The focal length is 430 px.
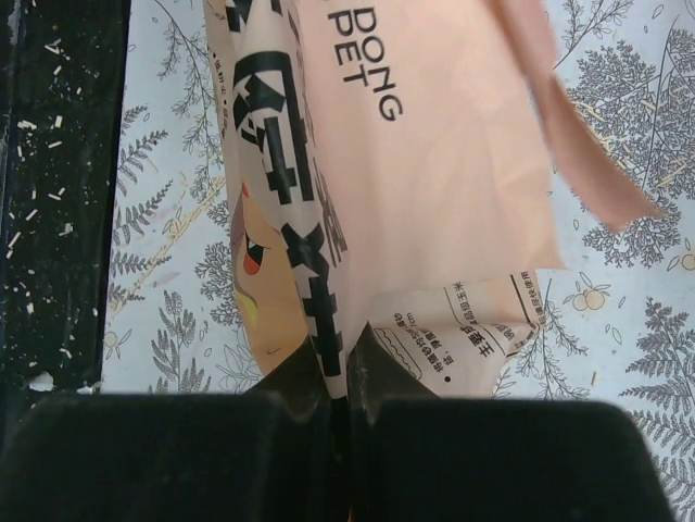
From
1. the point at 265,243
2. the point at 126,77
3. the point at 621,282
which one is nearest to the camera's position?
the point at 265,243

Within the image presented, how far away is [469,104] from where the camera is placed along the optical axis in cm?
12.1

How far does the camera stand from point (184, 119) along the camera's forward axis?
0.801ft

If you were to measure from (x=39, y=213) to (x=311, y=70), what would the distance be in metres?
0.224

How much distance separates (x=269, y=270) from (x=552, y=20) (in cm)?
21.2

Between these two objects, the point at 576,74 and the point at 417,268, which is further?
the point at 576,74

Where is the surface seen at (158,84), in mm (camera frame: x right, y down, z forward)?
(-110, -105, 246)

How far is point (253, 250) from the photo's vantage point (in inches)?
5.86

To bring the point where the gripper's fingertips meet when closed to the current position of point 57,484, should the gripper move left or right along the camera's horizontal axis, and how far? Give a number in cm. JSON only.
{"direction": "left", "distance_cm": 1.9}

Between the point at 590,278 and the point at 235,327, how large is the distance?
0.635 feet

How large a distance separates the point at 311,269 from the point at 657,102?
0.246 meters

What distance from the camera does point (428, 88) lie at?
0.387 ft

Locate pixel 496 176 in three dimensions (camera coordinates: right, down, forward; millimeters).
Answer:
(43, -26, 123)

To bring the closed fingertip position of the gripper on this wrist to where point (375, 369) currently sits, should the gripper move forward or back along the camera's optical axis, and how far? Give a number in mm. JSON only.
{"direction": "back", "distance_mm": 57}

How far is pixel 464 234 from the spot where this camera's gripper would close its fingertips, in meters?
0.053

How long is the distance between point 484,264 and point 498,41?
66 mm

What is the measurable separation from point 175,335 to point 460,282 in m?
0.181

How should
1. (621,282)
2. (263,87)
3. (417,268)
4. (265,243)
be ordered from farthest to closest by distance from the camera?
(621,282) > (265,243) > (417,268) > (263,87)

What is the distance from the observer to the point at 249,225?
0.144 meters

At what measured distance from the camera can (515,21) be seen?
0.127 m

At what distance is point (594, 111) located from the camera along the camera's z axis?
22.8 centimetres

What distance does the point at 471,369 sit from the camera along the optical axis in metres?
0.141

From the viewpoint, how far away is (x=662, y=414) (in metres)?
0.219

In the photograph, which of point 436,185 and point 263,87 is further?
point 436,185

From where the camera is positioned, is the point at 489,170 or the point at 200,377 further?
the point at 200,377

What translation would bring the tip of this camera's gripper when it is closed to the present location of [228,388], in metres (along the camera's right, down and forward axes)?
(-0.065, 0.049, 0.087)

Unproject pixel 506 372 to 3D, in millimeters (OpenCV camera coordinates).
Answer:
(84, 57, 226)
